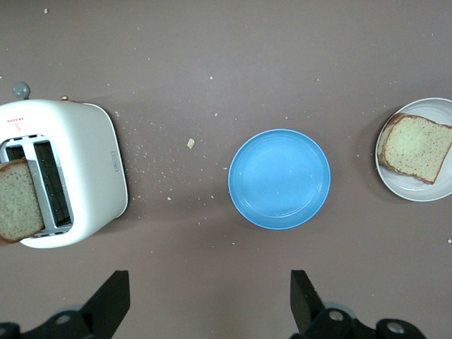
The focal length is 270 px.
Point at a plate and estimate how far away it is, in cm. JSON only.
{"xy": [280, 176], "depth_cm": 54.7}
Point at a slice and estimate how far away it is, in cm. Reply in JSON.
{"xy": [21, 218], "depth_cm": 37.6}
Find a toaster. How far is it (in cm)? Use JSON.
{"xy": [66, 140], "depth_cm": 38.7}
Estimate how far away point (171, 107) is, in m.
0.532
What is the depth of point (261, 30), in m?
0.508
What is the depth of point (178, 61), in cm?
51.8
